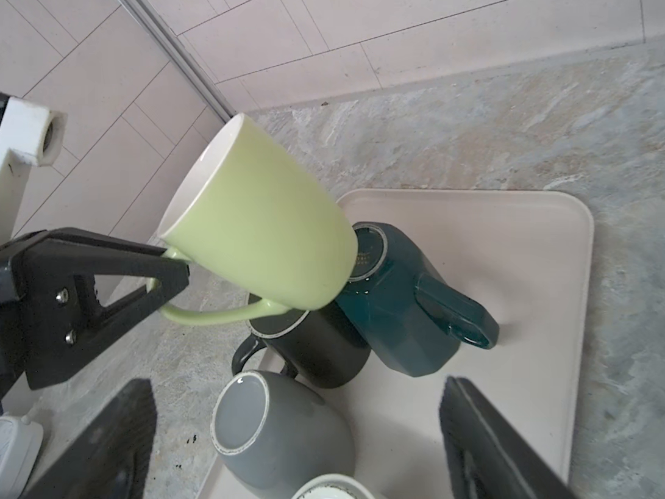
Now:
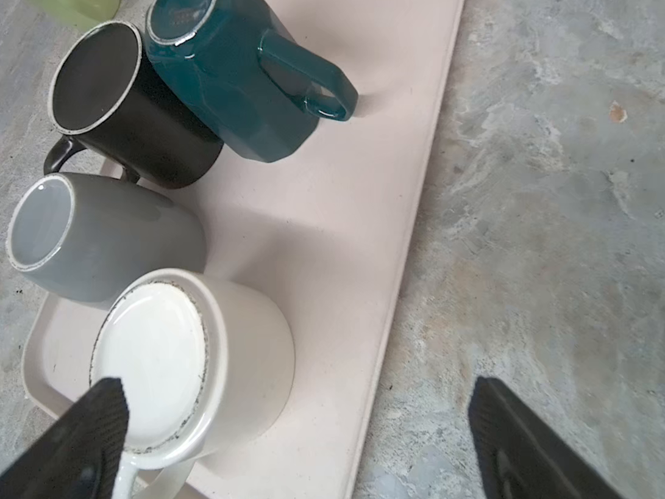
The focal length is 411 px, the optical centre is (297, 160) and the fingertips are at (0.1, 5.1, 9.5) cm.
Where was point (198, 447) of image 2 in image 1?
out of view
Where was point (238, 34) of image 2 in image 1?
[401, 276]
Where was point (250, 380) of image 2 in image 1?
out of view
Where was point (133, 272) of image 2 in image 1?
[298, 466]
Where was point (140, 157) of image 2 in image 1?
[301, 357]
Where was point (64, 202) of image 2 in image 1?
[260, 398]
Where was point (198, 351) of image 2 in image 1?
out of view
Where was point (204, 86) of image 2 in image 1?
[371, 313]
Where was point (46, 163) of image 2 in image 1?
[235, 355]
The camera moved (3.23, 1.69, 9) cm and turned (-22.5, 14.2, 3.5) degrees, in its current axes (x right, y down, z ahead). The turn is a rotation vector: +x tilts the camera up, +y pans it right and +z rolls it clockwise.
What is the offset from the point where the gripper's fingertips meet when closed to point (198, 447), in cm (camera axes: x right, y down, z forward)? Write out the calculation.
Same point in image 1: out of view, so can't triangulate
Depth by eye ~ 18.3 cm
Right of the camera ~ -4.4 cm
Down from the camera ~ 11.8 cm
Offset = (right, down, depth) - fingertips = (-4.4, 11.8, 18.3) - (0.1, 5.1, 9.5) = (-4.5, 6.7, 8.8) cm
If I closed now, would that point be between the fingertips? no
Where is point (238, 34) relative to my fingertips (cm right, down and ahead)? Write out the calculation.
Same point in image 1: (401, 276)
Lens distortion: small, but non-square pixels can throw off triangulation
Depth by eye ~ 22.4 cm
Right of the camera ~ -3.2 cm
Down from the camera ~ -6.4 cm
Offset = (right, down, depth) - fingertips = (-3.2, -6.4, 22.4) - (0.1, 5.1, 9.5) = (-3.3, -11.5, 12.9) cm
If I closed now, would that point be between the fingertips? no
